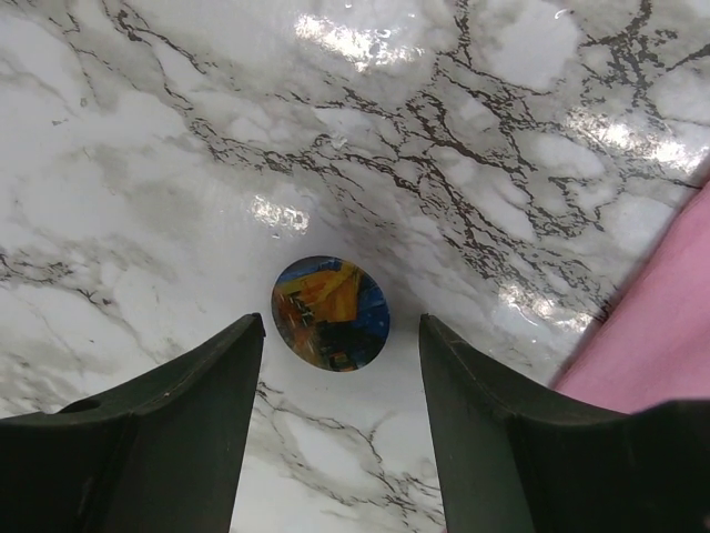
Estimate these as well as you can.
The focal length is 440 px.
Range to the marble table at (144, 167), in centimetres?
14.8 centimetres

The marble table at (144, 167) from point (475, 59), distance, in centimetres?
11.2 centimetres

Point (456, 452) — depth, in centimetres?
9.6 centimetres

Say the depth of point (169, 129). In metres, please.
0.142 metres

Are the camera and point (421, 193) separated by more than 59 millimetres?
Yep

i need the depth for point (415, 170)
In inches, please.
5.3 inches

